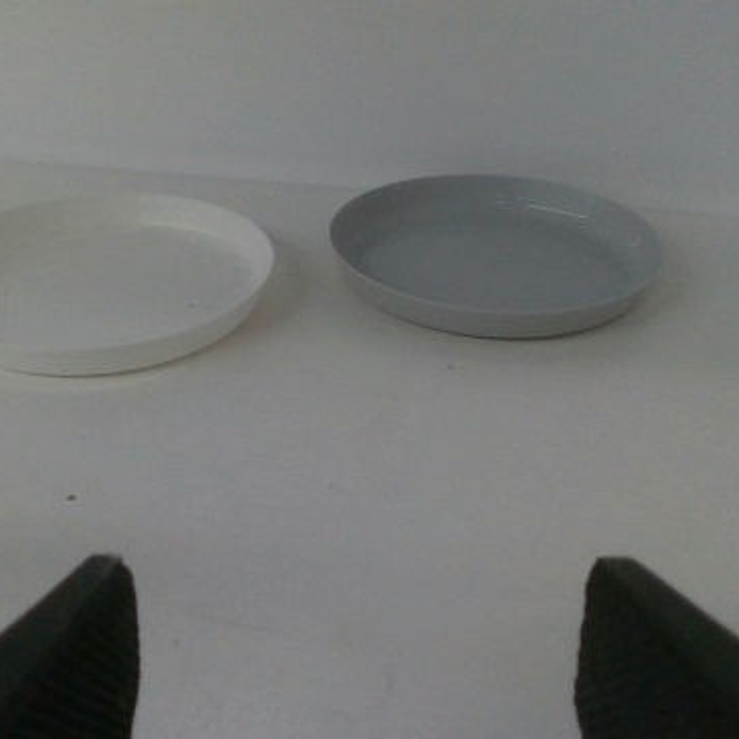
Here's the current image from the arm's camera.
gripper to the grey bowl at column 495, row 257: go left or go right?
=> Right
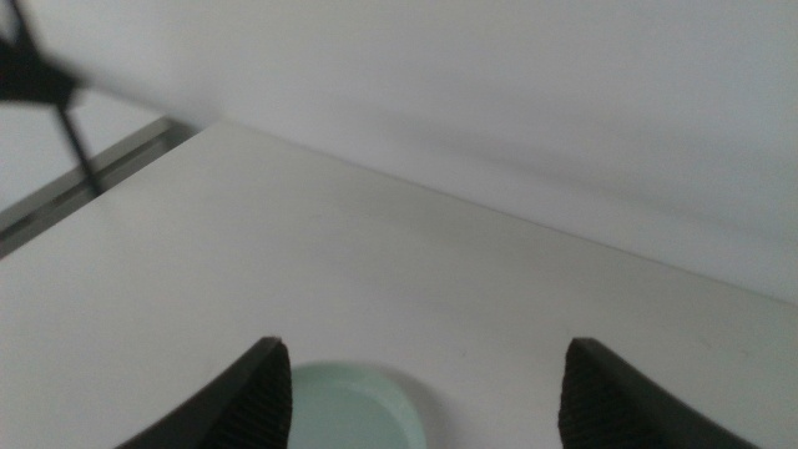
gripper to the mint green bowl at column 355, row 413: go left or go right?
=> Left
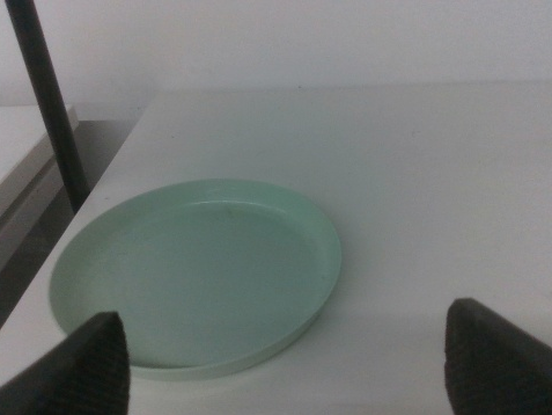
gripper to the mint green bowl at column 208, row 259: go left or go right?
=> Left
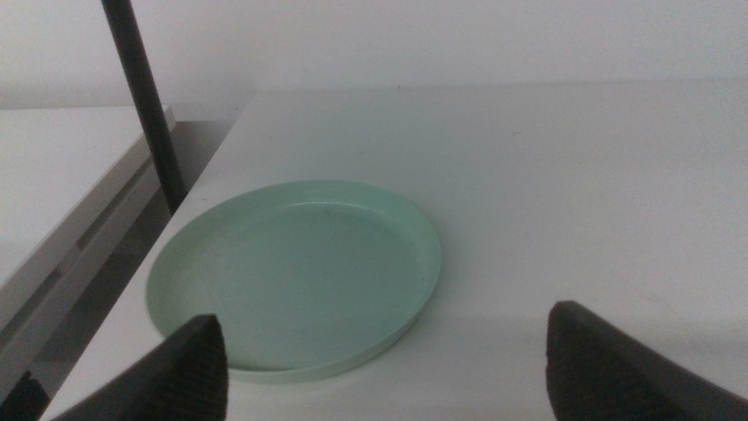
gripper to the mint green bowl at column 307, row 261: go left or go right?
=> Left
